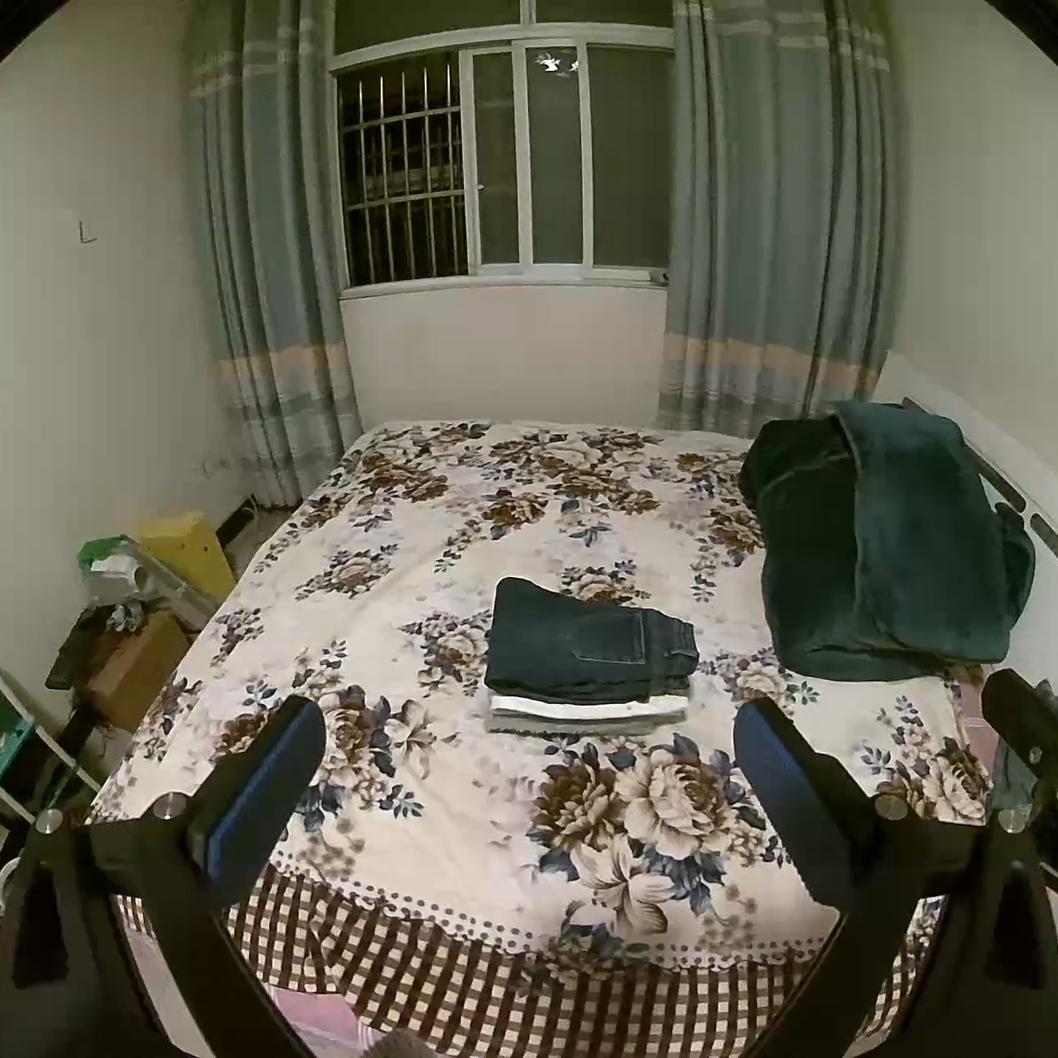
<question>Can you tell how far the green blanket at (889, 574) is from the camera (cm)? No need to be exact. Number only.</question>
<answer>79</answer>
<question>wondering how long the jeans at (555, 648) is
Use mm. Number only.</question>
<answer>328</answer>
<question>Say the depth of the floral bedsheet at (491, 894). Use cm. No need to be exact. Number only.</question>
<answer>57</answer>
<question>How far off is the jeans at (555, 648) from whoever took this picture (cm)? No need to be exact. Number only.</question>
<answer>78</answer>
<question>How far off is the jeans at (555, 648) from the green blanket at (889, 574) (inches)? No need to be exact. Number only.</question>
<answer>26</answer>
